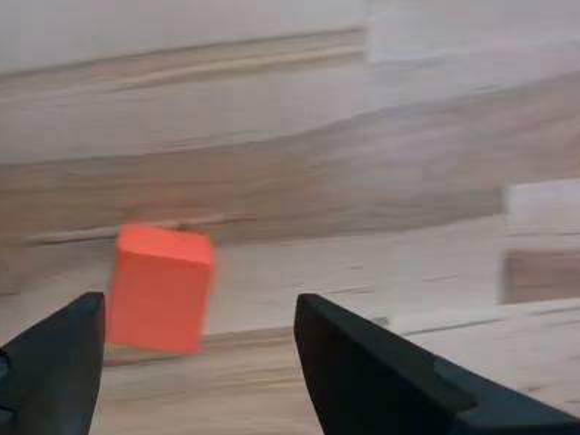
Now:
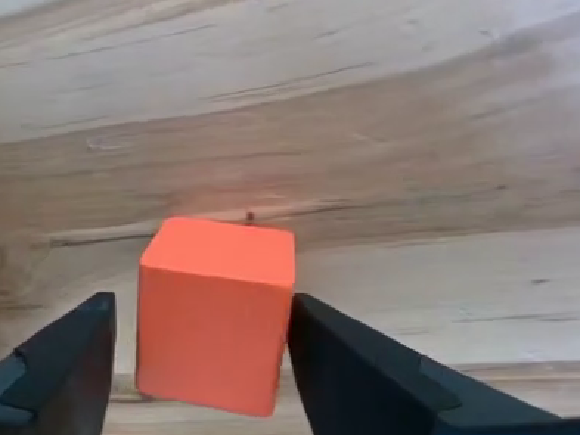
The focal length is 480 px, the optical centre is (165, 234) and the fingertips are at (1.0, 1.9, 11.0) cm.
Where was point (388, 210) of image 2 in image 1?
[267, 222]
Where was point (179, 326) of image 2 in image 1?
[145, 292]
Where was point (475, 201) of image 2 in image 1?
[318, 218]
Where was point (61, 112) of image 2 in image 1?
[49, 145]
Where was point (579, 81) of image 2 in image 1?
[372, 151]
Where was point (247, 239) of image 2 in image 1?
[182, 238]
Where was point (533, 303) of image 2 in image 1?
[352, 281]
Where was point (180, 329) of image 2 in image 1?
[145, 294]
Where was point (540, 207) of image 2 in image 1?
[355, 223]
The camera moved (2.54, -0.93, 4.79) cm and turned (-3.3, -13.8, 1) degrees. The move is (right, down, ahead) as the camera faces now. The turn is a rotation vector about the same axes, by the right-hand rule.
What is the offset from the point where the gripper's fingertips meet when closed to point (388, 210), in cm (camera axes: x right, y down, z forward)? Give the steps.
Same point in image 1: (267, 222)
Lens distortion: small
Corrected for the turn = (267, 222) rotated by (3.3, 13.8, -1) degrees = (397, 189)
Disparity in y = 189 − 210 = -21 px
Pixels from centre = 189 − 234 = -45 px
Depth = (focal length × move down − pixels from centre × move ahead) / disparity = (480 × (-0.93) − (-45) × 4.79) / (-21) = (-446.4 − (-215.55)) / (-21) = -230.85 / (-21) = 11.0 cm
Right of the camera = (x − centre x) × depth / focal length = (388 − 165) × 11.0 / 480 = 5.1 cm
Down from the camera = (y − centre y) × depth / focal length = (210 − 234) × 11.0 / 480 = -0.6 cm
Offset = (right, down, depth) − fingertips = (5.1, -0.6, 11.0) − (1.0, 1.9, 11.0) = (4.1, -2.5, 0.0) cm
Would the fingertips close on that exact spot? no
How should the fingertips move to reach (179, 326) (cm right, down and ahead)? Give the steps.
Same point in image 1: (145, 292)
Lens distortion: small
Corrected for the turn = (145, 292) rotated by (3.3, 13.8, -1) degrees = (263, 264)
Disparity in x = 263 − 179 = 84 px
Pixels from centre = 263 − 165 = 98 px
Depth = (focal length × move right − pixels from centre × move ahead) / disparity = (480 × 2.54 − 98 × 4.79) / 84 = (1219.2 − 469.42) / 84 = 749.78 / 84 = 8.9 cm
Right of the camera = (x − centre x) × depth / focal length = (179 − 165) × 8.9 / 480 = 0.3 cm
Down from the camera = (y − centre y) × depth / focal length = (326 − 234) × 8.9 / 480 = 1.7 cm
Offset = (right, down, depth) − fingertips = (0.3, 1.7, 8.9) − (1.0, 1.9, 11.0) = (-0.7, -0.2, -2.1) cm
Would the fingertips close on that exact spot? yes
